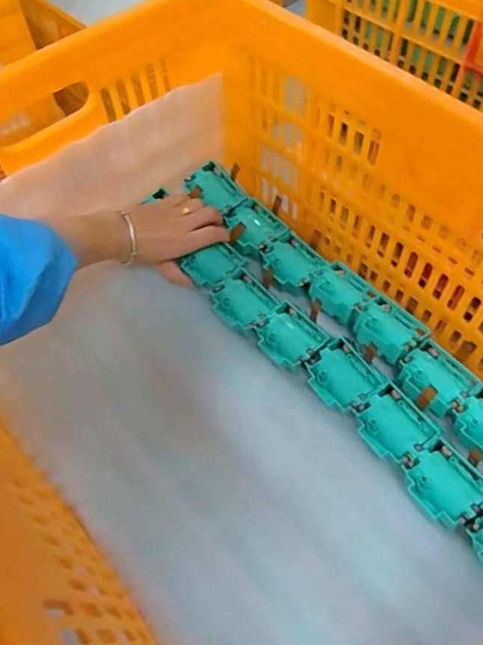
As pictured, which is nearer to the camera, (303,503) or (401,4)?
(303,503)

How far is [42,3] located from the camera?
1337 millimetres

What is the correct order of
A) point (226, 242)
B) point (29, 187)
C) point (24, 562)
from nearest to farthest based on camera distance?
point (24, 562) < point (29, 187) < point (226, 242)

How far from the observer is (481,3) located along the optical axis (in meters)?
0.566

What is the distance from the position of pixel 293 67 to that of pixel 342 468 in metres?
0.413

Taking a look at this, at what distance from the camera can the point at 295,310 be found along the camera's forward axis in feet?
2.150

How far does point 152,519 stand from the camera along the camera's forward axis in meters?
0.552

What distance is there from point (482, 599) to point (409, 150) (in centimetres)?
40.3

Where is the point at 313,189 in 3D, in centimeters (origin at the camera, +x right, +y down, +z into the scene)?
(8.7, -16.3, 64.6)

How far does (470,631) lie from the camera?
0.464 m

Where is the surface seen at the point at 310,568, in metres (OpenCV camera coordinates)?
(0.066, 0.234, 0.529)

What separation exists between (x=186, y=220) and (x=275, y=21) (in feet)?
0.790

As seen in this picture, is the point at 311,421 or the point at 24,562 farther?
the point at 311,421

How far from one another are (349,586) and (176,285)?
0.378 m

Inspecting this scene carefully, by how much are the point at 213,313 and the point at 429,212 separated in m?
0.281

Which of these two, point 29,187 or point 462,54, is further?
point 462,54

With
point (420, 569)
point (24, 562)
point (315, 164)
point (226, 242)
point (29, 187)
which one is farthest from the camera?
point (226, 242)

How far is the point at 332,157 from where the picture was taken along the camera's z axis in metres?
0.588

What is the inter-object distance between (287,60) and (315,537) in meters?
0.477

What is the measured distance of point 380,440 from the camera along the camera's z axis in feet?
1.864

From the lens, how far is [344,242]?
0.657m

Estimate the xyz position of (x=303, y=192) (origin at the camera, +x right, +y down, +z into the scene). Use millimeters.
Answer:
(77, -164, 667)

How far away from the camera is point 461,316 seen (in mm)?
573
